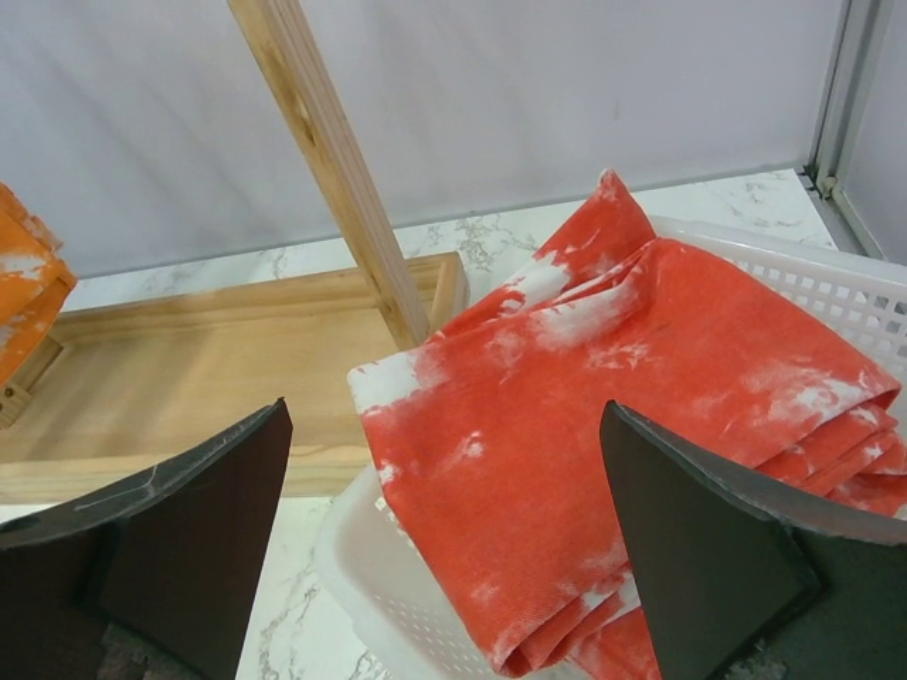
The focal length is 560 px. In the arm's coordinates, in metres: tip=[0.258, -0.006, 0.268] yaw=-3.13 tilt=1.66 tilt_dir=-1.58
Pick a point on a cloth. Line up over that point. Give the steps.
Cloth: at (479, 418)
Spot straight below the gripper: (522, 592)
Offset right in the image ≈ -0.017 m
Offset up in the image ≈ 0.106 m
Image right, in the arm's axes = (cos(yaw), sin(yaw)) = (cos(-3.13), sin(-3.13)) = (-1.000, -0.012)
Image up, in the arm's axes = (-sin(yaw), cos(yaw)) = (0.012, -1.000)
Move = offset right * image right + offset up * image up = -0.017 * (-1.000, -0.012) + 0.106 * (0.012, -1.000) = (0.018, -0.106) m
Goal = tip + move = (0.258, -0.006) + (0.018, -0.106) = (0.276, -0.112) m
Length of the move = sqrt(0.018^2 + (-0.106)^2) = 0.108 m
Lined up already (within 0.02 m)? 0.108 >= 0.02, so no
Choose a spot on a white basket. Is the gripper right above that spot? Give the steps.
White basket: at (373, 570)
Spot straight below the gripper: (522, 592)
Offset right in the image ≈ -0.089 m
Offset up in the image ≈ 0.040 m
Image right, in the arm's axes = (cos(yaw), sin(yaw)) = (cos(-3.13), sin(-3.13)) = (-1.000, -0.012)
Image up, in the arm's axes = (-sin(yaw), cos(yaw)) = (0.012, -1.000)
Move = offset right * image right + offset up * image up = -0.089 * (-1.000, -0.012) + 0.040 * (0.012, -1.000) = (0.089, -0.039) m
Goal = tip + move = (0.258, -0.006) + (0.089, -0.039) = (0.347, -0.045) m
Length of the move = sqrt(0.089^2 + (-0.039)^2) = 0.097 m
Lined up (within 0.02 m)? 0.097 >= 0.02, so no
